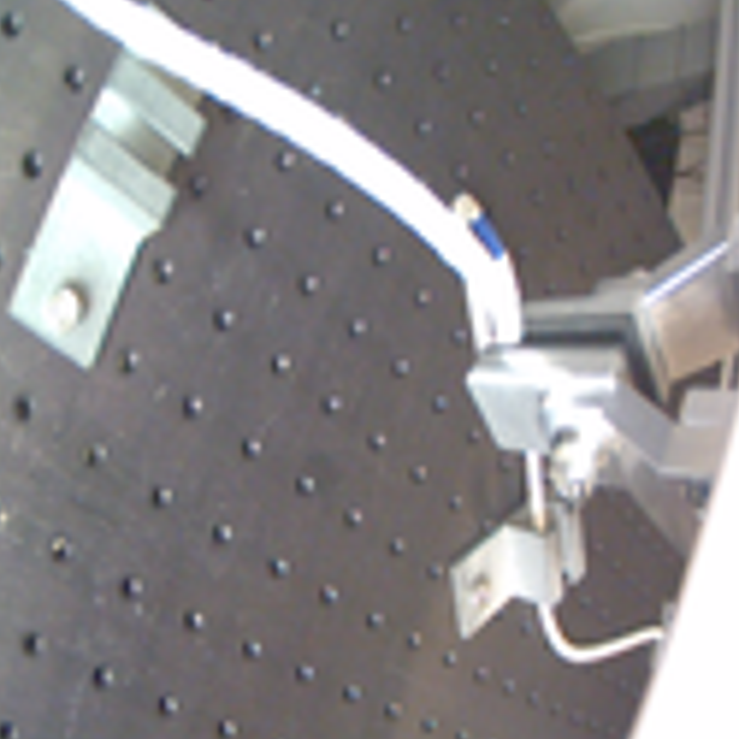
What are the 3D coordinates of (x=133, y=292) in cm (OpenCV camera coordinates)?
(-7.5, -1.8, 18.8)

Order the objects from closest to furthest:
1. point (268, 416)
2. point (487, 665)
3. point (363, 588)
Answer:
1. point (268, 416)
2. point (363, 588)
3. point (487, 665)

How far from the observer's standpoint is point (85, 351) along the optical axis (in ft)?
0.578

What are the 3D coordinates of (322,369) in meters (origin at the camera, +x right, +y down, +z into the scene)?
(-0.018, 0.000, 0.232)

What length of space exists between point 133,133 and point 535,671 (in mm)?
278

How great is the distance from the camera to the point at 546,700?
32.4 cm

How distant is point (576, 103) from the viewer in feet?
1.085

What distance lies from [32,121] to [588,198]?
286 mm

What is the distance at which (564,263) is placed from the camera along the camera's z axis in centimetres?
32.2

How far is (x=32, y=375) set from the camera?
0.169 metres

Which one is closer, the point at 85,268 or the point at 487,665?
the point at 85,268

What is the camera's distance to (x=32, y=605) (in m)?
0.168

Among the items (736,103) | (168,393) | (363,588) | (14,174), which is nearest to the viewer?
(14,174)

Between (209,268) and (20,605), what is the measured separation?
0.103 m

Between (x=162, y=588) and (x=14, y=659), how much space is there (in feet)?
0.171

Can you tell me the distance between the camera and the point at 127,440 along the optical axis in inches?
7.38

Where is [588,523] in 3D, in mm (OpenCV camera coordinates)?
(126, 66, 339)

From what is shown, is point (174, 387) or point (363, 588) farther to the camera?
point (363, 588)

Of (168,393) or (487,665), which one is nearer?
(168,393)

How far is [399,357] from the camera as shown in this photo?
0.254 m

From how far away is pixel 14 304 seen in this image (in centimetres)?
16.4

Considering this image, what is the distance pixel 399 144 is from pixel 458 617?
6.37 inches

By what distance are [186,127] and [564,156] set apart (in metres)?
0.225
